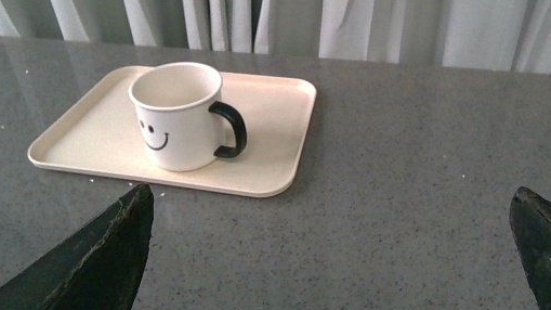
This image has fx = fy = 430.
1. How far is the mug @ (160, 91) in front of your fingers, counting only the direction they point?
35.0 centimeters.
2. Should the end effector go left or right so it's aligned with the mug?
Left.
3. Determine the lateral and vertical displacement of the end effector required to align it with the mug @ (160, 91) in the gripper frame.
Left by 16.3 centimeters / down by 16.4 centimeters.
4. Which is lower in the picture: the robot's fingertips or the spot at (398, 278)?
The spot at (398, 278).
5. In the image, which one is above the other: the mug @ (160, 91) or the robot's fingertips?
The mug @ (160, 91).
